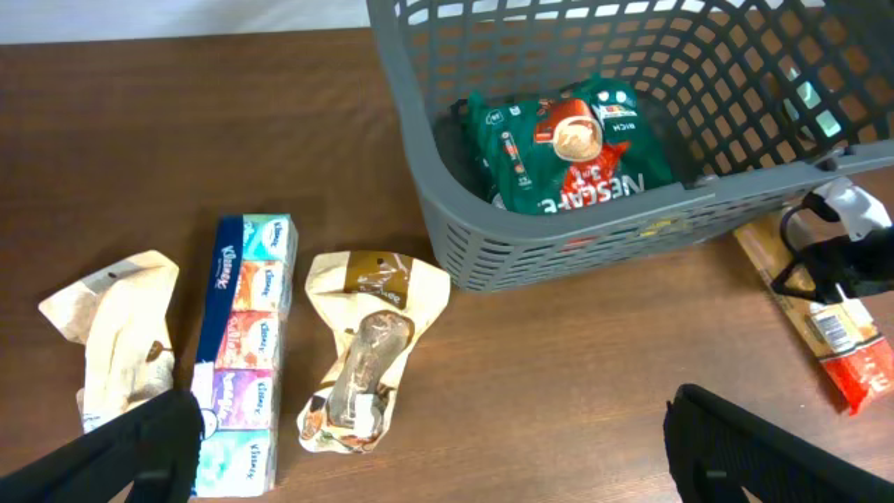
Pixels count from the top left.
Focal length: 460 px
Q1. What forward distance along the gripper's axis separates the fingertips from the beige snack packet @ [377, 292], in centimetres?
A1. approx. 33.0 centimeters

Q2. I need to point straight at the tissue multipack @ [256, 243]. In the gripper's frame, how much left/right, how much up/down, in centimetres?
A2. left: 19.6 centimeters, then down: 12.4 centimeters

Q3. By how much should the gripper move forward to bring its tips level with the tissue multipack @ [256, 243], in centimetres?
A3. approx. 34.8 centimeters

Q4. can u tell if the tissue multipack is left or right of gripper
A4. left

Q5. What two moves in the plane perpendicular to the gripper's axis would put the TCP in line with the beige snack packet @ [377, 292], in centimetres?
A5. left: 7.2 centimeters, then down: 17.1 centimeters

